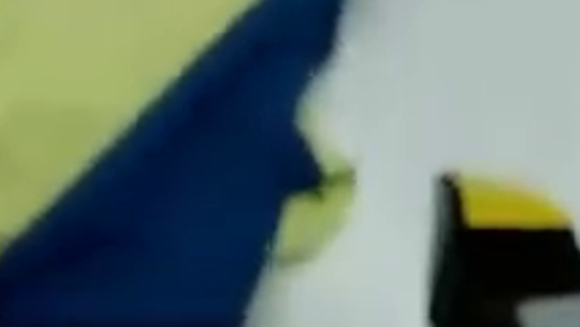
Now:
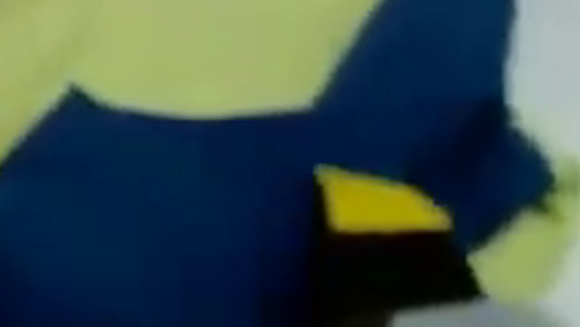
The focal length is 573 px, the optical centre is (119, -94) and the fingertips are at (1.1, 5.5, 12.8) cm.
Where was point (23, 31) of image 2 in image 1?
out of view
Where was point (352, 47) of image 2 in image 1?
[187, 61]
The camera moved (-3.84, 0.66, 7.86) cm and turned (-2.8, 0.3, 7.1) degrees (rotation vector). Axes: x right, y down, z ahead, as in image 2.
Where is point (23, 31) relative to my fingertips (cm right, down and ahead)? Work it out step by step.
In image 1: out of view, so can't triangulate
Depth ≈ 26.3 cm
Right of the camera ≈ -4.5 cm
Down from the camera ≈ 5.9 cm
From the fingertips = (right, down, depth) - fingertips = (-4.5, 5.9, 26.3) - (1.1, 5.5, 12.8) = (-5.6, 0.4, 13.5) cm
If I closed now, would that point be between the fingertips? no
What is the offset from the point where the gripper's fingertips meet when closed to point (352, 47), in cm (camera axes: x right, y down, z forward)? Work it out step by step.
In image 1: (187, 61)
Lens distortion: too large to triangulate
Depth ≈ 17.1 cm
Right of the camera ≈ 7.6 cm
Down from the camera ≈ 4.6 cm
From the fingertips = (right, down, depth) - fingertips = (7.6, 4.6, 17.1) - (1.1, 5.5, 12.8) = (6.5, -0.9, 4.3) cm
If I closed now, would that point be between the fingertips? no
